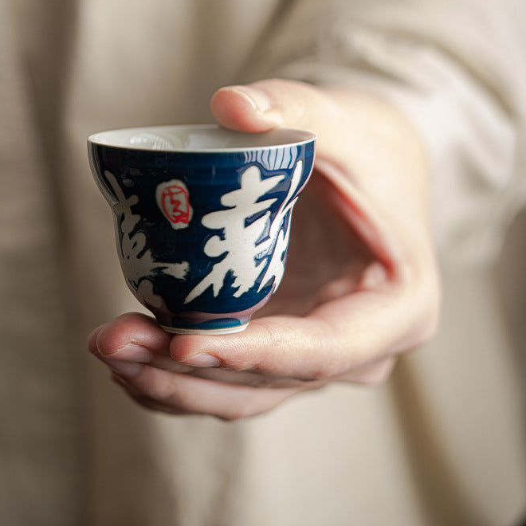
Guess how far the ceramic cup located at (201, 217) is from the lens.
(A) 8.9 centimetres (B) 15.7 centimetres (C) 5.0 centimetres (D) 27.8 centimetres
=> D
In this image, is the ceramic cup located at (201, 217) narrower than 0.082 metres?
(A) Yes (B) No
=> A
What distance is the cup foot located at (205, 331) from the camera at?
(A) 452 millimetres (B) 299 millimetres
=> B
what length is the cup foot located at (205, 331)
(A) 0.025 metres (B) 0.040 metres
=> A
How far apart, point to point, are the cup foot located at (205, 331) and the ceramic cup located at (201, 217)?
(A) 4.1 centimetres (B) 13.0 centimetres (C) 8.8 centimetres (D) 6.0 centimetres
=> A
